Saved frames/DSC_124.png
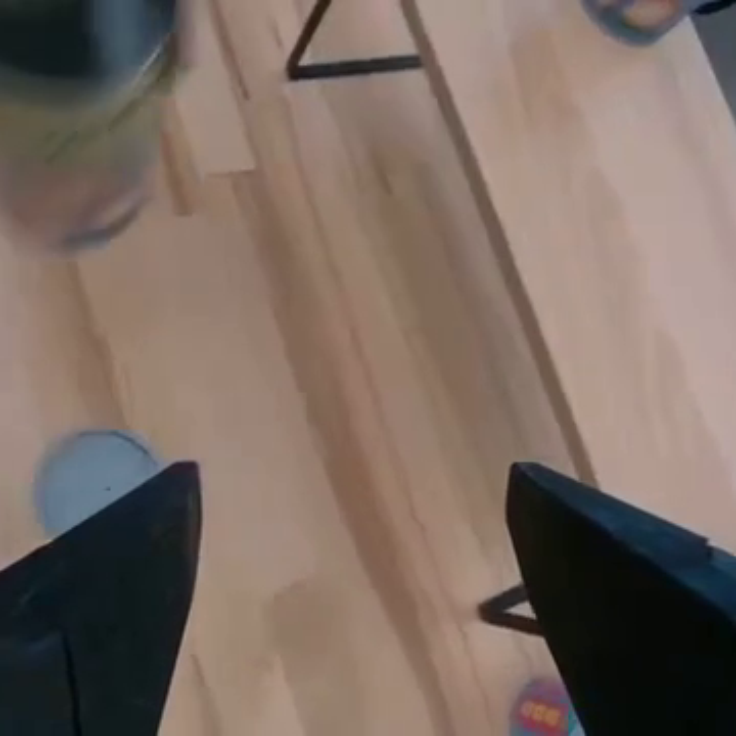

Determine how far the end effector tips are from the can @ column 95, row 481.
254 millimetres
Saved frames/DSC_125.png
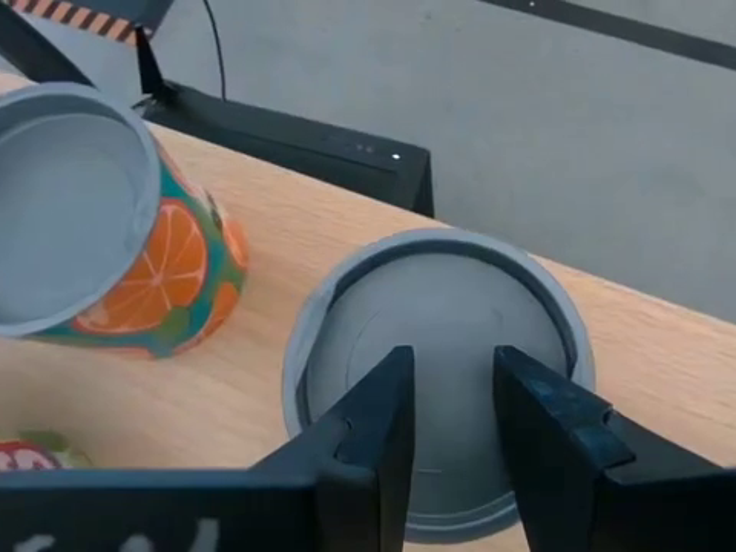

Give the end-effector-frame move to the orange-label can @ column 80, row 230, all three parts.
90 millimetres left, 25 millimetres up, 19 millimetres forward
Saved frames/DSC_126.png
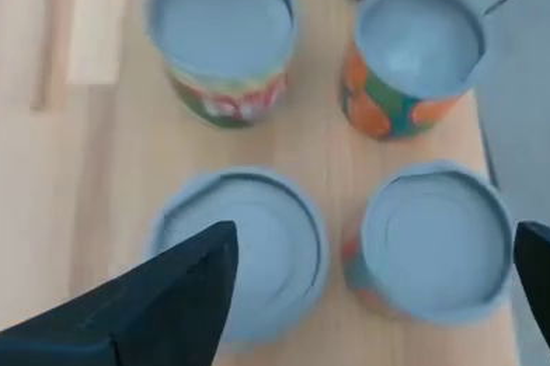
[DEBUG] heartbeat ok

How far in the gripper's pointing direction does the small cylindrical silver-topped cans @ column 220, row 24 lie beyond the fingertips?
104 millimetres
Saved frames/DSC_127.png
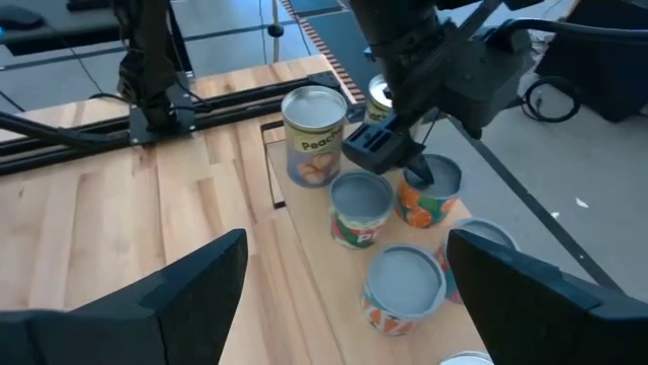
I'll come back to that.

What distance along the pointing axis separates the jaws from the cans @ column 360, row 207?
192 millimetres
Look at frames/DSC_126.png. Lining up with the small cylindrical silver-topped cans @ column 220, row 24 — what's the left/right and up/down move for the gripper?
61 millimetres left, 42 millimetres up
